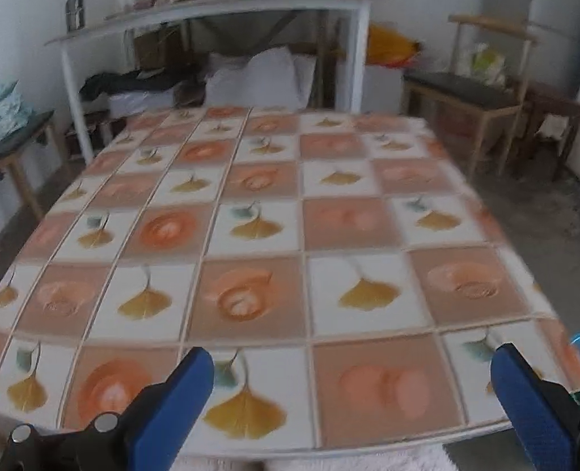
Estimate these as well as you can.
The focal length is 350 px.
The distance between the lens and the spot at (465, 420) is 0.185 meters.
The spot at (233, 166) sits 0.480 meters from the camera.
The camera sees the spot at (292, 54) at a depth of 1.560 meters.
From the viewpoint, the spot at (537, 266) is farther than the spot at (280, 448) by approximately 0.755 meters.
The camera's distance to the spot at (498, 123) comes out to 1.400 meters.
